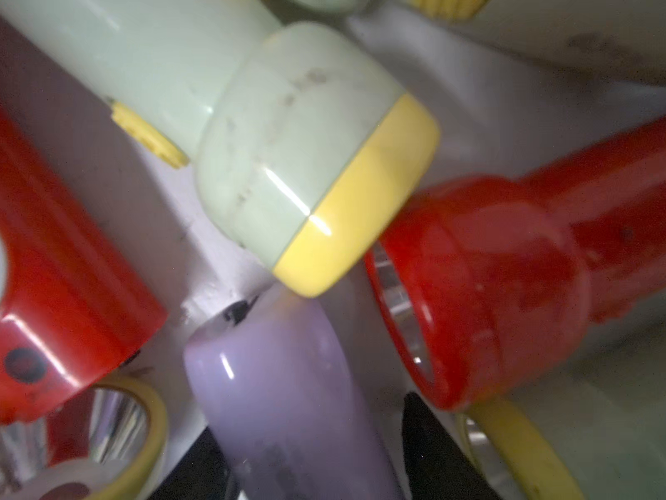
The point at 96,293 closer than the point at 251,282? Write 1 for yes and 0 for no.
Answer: 1
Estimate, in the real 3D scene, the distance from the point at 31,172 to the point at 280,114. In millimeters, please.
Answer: 62 millimeters
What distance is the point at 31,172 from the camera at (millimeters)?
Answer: 61 millimeters
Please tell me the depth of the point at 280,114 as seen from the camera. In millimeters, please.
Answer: 43 millimeters
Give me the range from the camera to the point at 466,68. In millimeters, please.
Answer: 82 millimeters
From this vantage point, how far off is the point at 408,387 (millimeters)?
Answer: 99 millimeters
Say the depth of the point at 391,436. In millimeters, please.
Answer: 101 millimeters
